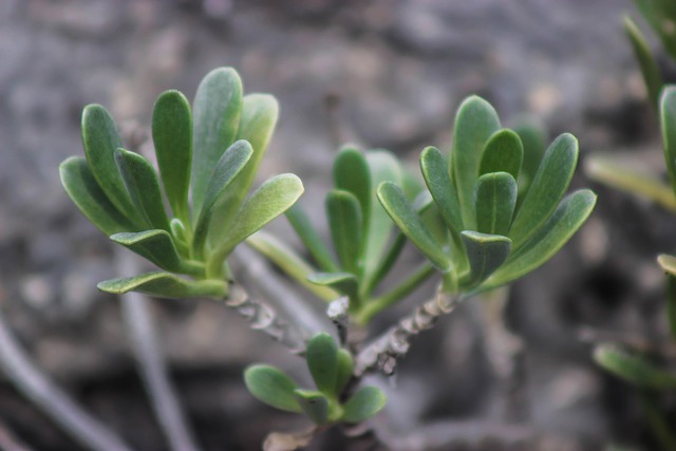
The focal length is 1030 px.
The range from the camera to the branch at (402, 335) is 28cm.
From where the picture was taken, the curved leaf at (173, 148) is about 26cm away.
From the viewpoint of this photo, the spot at (492, 151) is 26cm away.
The branch at (402, 335) and the narrow leaf at (213, 126) are 8cm apart.
